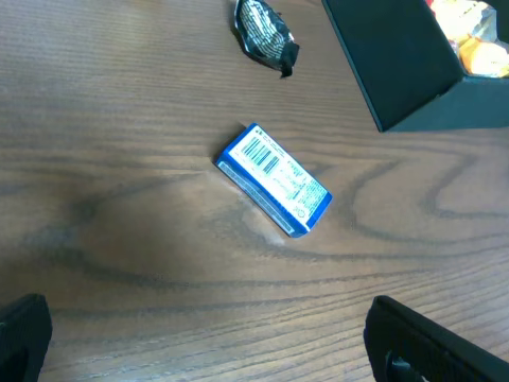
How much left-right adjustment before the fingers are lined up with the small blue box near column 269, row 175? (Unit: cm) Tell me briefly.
4.3 centimetres to the right, approximately.

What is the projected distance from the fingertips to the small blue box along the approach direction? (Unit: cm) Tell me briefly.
13.7 centimetres more.

